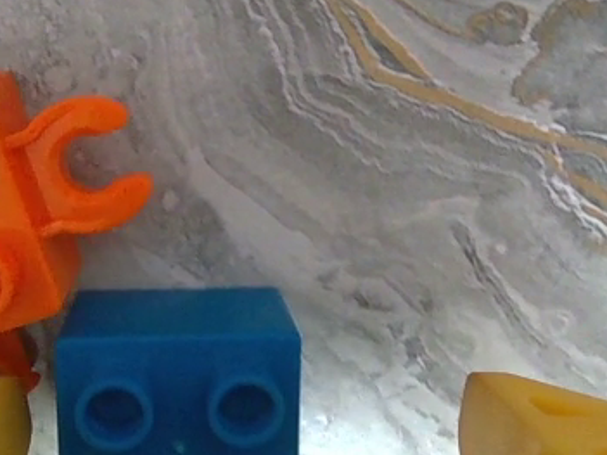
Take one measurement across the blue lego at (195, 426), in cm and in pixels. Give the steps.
Actual size: about 3.1 cm
Endpoints: (57, 429), (299, 425)
Apparent size = sqrt((299 - 57)^2 + (429 - 425)^2) = 242 px
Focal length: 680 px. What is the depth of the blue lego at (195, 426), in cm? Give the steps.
Depth = focal length * actual size / apparent size = 680 * 3.1 / 242 = 8.7 cm
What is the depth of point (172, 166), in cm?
10.2
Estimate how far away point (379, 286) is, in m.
0.107
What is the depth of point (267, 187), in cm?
10.4
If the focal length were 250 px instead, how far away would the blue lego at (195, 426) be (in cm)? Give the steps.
Depth = focal length * actual size / apparent size = 250 * 3.1 / 242 = 3.2 cm
